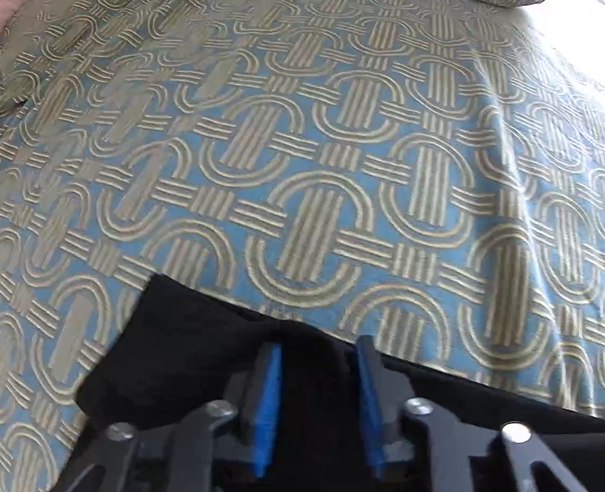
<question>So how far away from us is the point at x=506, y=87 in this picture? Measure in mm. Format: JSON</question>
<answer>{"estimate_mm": 251}</answer>
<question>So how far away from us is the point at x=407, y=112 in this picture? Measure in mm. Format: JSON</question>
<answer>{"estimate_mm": 229}</answer>
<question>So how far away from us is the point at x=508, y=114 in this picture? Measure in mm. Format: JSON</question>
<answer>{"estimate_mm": 232}</answer>
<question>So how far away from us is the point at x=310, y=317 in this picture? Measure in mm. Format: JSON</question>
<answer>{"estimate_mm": 169}</answer>
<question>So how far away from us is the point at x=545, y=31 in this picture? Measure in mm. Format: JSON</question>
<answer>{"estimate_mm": 326}</answer>
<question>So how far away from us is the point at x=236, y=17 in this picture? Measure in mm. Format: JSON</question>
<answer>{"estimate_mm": 309}</answer>
